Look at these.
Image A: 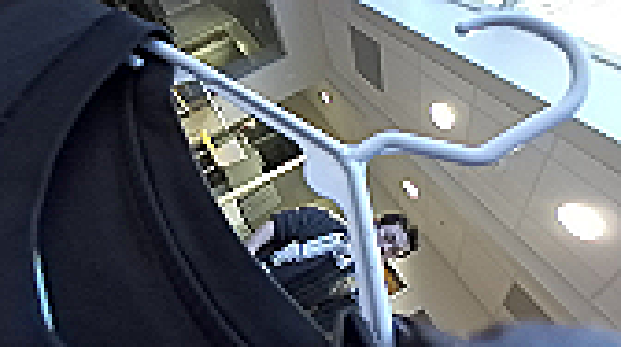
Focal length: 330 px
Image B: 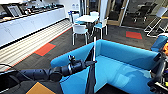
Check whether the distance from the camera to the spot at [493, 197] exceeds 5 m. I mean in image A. No
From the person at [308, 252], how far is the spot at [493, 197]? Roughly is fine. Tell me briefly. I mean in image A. Close to 2.1 m.
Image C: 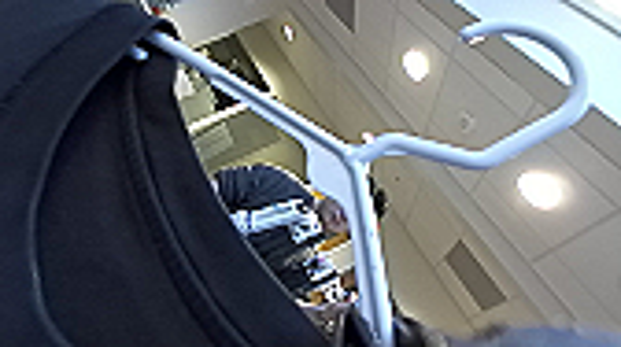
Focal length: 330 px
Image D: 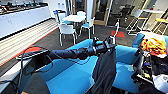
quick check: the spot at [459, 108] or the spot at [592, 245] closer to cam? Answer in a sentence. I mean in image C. That's the spot at [592, 245].
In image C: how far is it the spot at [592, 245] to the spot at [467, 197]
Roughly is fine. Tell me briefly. Close to 0.9 m.
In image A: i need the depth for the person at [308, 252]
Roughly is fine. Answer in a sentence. Its depth is about 1.2 m.
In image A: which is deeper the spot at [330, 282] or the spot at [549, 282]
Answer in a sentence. I think the spot at [549, 282].
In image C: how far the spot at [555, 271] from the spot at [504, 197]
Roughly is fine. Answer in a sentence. It comes to 0.5 m.
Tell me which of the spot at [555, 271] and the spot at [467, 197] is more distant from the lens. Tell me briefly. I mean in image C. Looks like the spot at [467, 197].
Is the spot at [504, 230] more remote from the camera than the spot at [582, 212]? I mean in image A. Yes
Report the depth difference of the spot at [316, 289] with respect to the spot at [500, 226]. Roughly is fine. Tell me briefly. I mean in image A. Roughly -1.4 m.
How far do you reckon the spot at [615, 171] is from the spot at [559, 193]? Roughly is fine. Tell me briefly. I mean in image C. About 0.3 m apart.
